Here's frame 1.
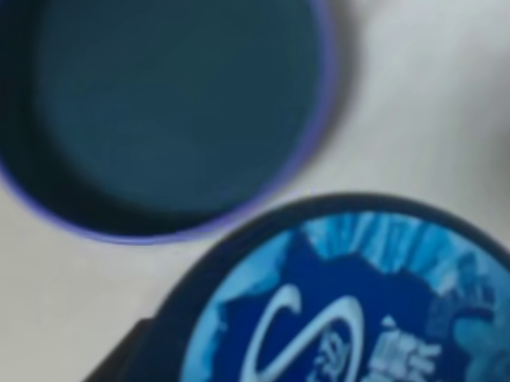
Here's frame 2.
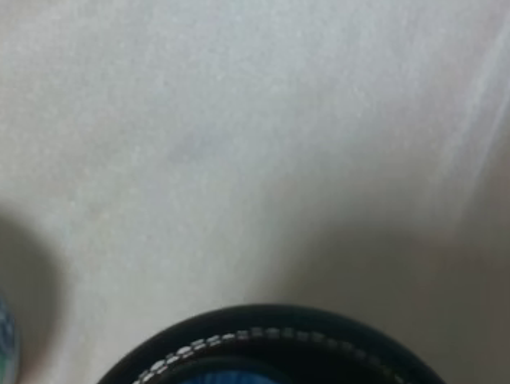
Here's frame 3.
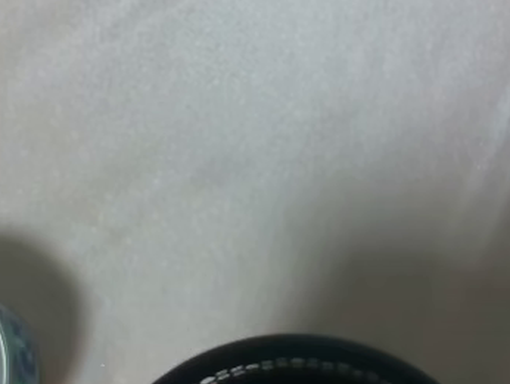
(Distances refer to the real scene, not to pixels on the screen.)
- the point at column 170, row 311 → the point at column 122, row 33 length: 10 centimetres
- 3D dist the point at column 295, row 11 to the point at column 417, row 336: 12 centimetres
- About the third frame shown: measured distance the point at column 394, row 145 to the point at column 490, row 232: 4 centimetres
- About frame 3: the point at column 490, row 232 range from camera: 28 centimetres
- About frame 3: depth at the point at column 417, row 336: 27 centimetres
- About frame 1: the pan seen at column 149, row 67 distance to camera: 38 centimetres
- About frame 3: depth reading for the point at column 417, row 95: 29 centimetres
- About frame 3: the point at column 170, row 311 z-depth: 28 centimetres
